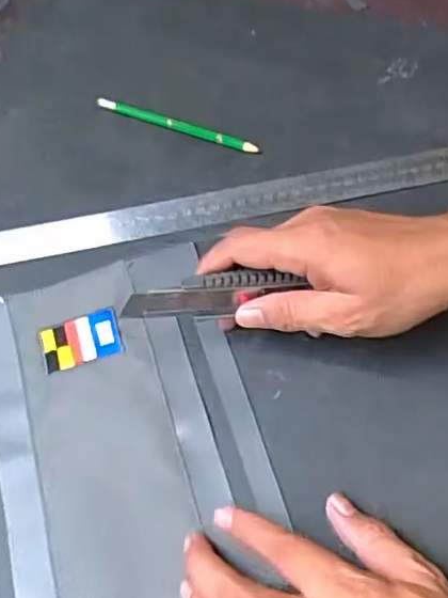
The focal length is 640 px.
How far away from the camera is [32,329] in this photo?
426mm

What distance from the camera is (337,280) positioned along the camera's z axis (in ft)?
1.09

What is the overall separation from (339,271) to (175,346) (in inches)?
5.05

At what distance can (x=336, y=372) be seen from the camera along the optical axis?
0.40 m

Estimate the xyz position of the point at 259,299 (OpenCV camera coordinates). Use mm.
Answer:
(21, 0, 370)

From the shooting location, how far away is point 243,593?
1.015 ft

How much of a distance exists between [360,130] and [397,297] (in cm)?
19.4

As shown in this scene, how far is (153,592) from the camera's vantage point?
13.82 inches

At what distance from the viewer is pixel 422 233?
0.34 metres

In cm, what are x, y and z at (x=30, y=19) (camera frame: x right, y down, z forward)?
(-17.5, -25.3, 58.1)

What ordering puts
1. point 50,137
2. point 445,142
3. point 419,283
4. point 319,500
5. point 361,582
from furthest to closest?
point 50,137, point 445,142, point 319,500, point 419,283, point 361,582

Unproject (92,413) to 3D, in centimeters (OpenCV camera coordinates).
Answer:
(-7.9, 6.9, 39.7)

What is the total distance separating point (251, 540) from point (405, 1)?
1.515 ft

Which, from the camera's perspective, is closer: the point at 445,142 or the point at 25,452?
the point at 25,452

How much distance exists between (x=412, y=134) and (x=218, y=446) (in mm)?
273

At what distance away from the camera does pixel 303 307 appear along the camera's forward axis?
0.36 metres

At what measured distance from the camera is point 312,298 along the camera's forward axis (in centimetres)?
35.5

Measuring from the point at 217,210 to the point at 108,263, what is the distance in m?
0.08

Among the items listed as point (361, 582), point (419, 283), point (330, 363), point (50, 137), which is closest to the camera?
point (361, 582)

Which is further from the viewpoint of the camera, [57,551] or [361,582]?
[57,551]

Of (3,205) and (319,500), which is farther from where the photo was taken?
(3,205)

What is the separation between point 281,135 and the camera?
48.1 cm

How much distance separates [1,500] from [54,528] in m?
0.04
